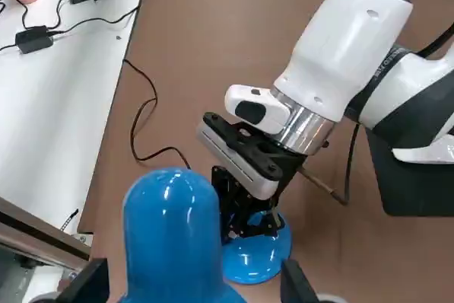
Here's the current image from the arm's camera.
(1) What's the sideways correction so the jaws line up with the lampshade at (173, 263)?
Solution: Left 0.9 centimeters.
(2) how far up or down should you move the gripper, in its own frame, to line up on the lampshade at (173, 263)?
Solution: Up 0.8 centimeters.
